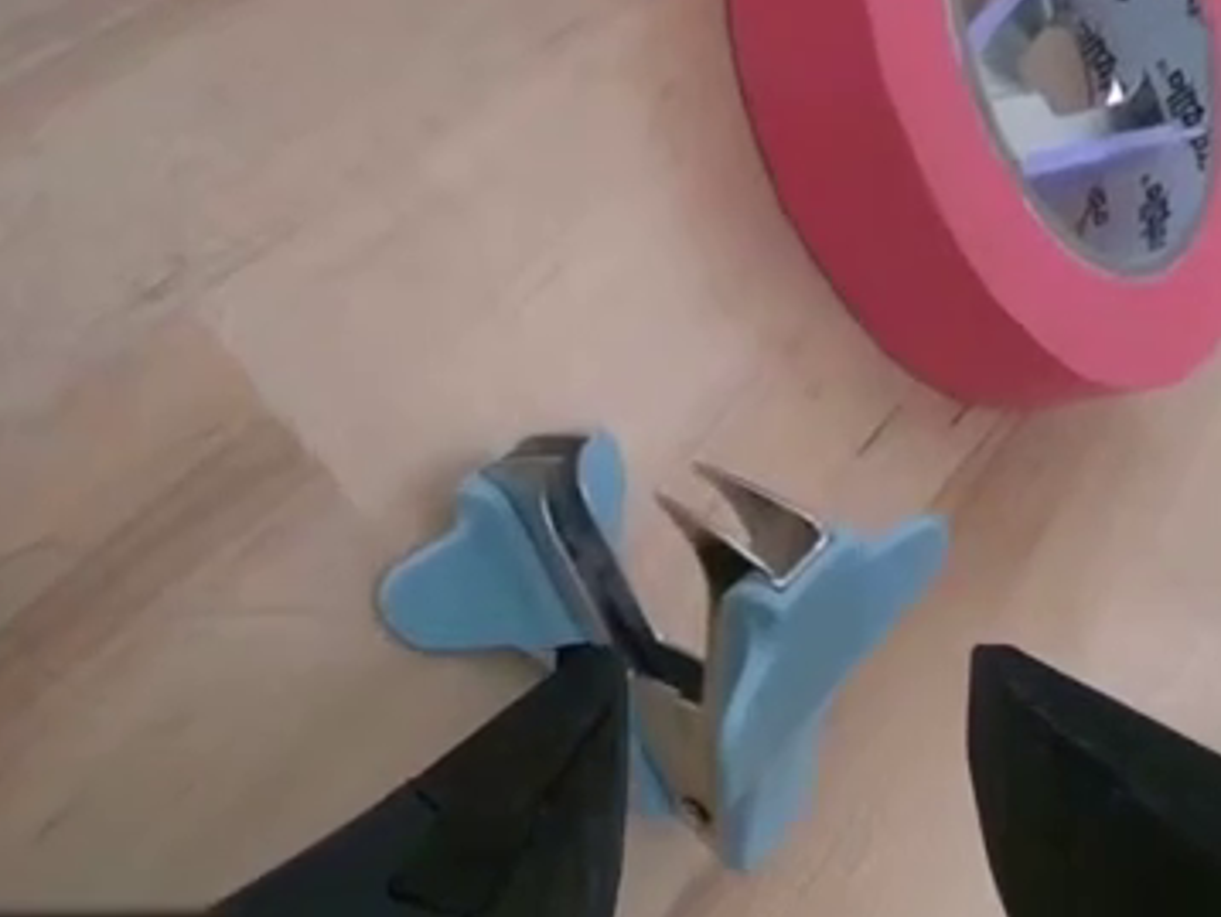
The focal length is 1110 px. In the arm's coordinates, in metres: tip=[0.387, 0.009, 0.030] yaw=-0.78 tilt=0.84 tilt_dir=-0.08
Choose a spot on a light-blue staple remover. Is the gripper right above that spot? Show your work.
Light-blue staple remover: at (748, 656)
Going straight down, the gripper lands at: (806, 702)
Gap right in the image ≈ -0.013 m
Gap up in the image ≈ 0.004 m
Image right, in the arm's axes = (cos(yaw), sin(yaw)) = (cos(-0.78), sin(-0.78)) = (0.711, -0.703)
Image up, in the arm's axes = (-sin(yaw), cos(yaw)) = (0.703, 0.711)
Move = gap right * image right + gap up * image up = -0.013 * (0.711, -0.703) + 0.004 * (0.703, 0.711) = (-0.006, 0.012) m
Target = tip + move = (0.387, 0.009) + (-0.006, 0.012) = (0.381, 0.021) m
Length of the move = sqrt((-0.006)^2 + 0.012^2) = 0.013 m
Lined up (within 0.02 m)? 0.013 < 0.02, so yes
